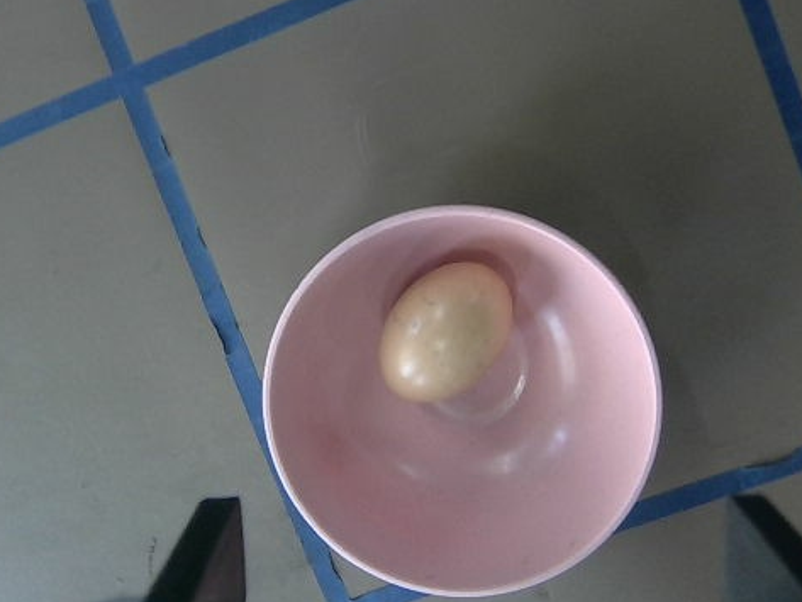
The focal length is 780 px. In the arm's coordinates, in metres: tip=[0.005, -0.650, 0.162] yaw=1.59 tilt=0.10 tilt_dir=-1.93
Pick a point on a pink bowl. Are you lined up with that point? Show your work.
Pink bowl: at (531, 519)
Going straight down, the gripper lands at: (482, 365)
Offset right in the image ≈ 0.018 m
Offset up in the image ≈ -0.055 m
Image right, in the arm's axes = (cos(yaw), sin(yaw)) = (cos(1.59), sin(1.59)) = (-0.019, 1.000)
Image up, in the arm's axes = (-sin(yaw), cos(yaw)) = (-1.000, -0.019)
Move = offset right × image right + offset up × image up = 0.018 × (-0.019, 1.000) + (-0.055) × (-1.000, -0.019) = (0.055, 0.019) m
Goal = tip + move = (0.005, -0.650) + (0.055, 0.019) = (0.060, -0.631) m
Distance to move = √(0.055² + 0.019²) = 0.058 m
Lined up (within 0.02 m)? 0.058 ≥ 0.02, so no
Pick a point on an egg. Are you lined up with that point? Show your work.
Egg: at (446, 329)
Going straight down, the gripper lands at: (482, 365)
Offset right in the image ≈ -0.013 m
Offset up in the image ≈ 0.014 m
Image right, in the arm's axes = (cos(yaw), sin(yaw)) = (cos(1.59), sin(1.59)) = (-0.019, 1.000)
Image up, in the arm's axes = (-sin(yaw), cos(yaw)) = (-1.000, -0.019)
Move = offset right × image right + offset up × image up = -0.013 × (-0.019, 1.000) + 0.014 × (-1.000, -0.019) = (-0.014, -0.013) m
Goal = tip + move = (0.005, -0.650) + (-0.014, -0.013) = (-0.009, -0.663) m
Distance to move = √((-0.014)² + (-0.013)²) = 0.019 m
Lined up (within 0.02 m)? 0.019 < 0.02, so yes
